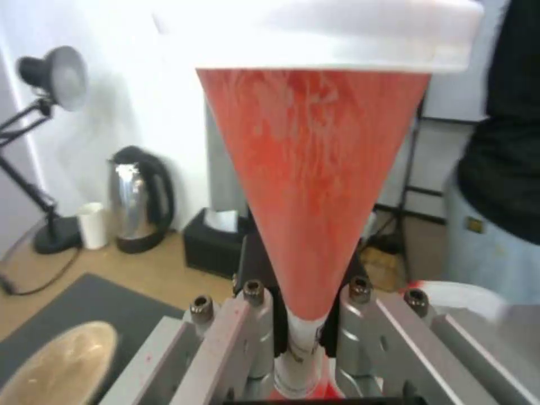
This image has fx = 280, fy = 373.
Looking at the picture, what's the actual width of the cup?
Approx. 7.6cm.

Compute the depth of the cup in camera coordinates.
Approx. 83.6cm.

